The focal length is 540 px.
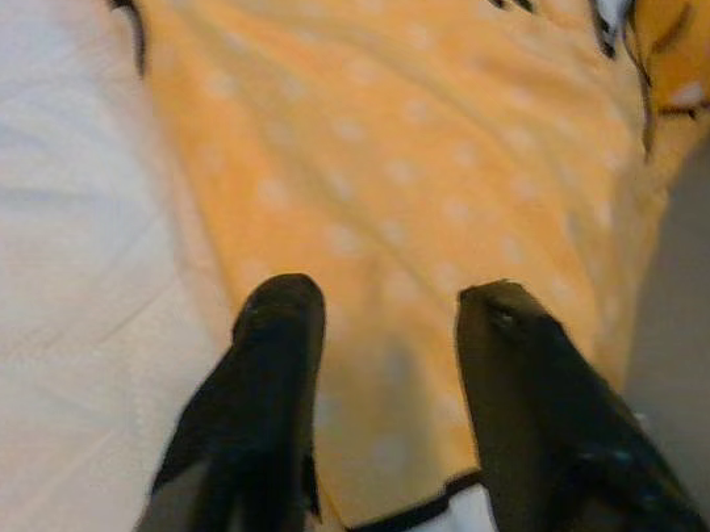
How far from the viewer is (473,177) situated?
0.208m

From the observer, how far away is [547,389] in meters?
0.069

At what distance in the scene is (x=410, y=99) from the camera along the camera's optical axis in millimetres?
213

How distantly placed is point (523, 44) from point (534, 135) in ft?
0.160

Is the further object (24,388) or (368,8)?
(368,8)

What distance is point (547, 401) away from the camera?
68 mm

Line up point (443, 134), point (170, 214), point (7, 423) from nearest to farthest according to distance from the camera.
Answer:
1. point (7, 423)
2. point (170, 214)
3. point (443, 134)

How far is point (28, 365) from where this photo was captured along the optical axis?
0.157 m

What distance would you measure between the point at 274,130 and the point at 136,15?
0.083 metres

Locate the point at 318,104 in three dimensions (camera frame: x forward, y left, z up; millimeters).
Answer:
(194, 13, 58)

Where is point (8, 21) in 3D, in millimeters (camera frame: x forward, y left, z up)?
(213, 140, 99)

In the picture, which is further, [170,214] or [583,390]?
[170,214]

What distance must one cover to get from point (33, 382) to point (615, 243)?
0.749 feet

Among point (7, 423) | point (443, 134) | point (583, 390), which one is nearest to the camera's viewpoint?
point (583, 390)

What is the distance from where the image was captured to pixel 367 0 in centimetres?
22.2

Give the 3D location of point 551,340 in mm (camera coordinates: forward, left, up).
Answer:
(76, -28, -11)

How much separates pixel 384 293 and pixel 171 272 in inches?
2.64

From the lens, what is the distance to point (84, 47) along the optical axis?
212 millimetres

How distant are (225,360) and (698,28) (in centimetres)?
36.7

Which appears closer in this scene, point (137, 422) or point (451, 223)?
point (137, 422)

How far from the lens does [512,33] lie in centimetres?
24.3

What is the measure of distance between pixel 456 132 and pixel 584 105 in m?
0.077

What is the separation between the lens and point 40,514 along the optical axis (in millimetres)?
142
